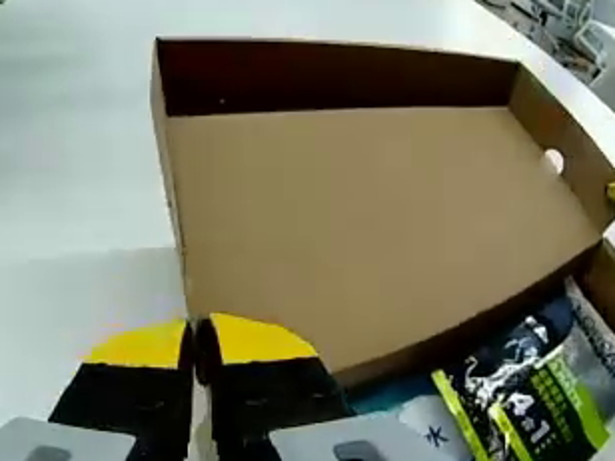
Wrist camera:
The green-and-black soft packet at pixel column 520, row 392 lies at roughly 0.210 meters from the camera.
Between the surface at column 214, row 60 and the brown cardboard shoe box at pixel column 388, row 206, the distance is 0.119 meters.
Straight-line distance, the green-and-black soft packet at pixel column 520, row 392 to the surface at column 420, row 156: 0.155 meters.
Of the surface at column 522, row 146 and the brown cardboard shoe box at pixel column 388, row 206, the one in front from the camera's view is the brown cardboard shoe box at pixel column 388, row 206.
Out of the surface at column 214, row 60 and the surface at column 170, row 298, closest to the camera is the surface at column 214, row 60.
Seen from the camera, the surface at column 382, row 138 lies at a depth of 0.249 meters.
